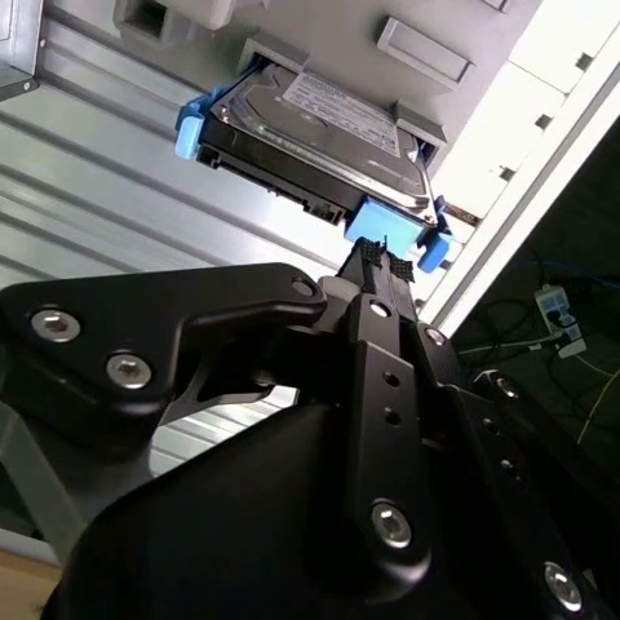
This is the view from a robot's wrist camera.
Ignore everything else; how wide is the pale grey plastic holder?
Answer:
1.8cm.
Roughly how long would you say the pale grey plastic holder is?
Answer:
5.5cm.
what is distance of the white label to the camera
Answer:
26.4cm.
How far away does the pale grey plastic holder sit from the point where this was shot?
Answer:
29.9cm.
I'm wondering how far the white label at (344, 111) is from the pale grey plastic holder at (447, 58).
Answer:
8.4cm.
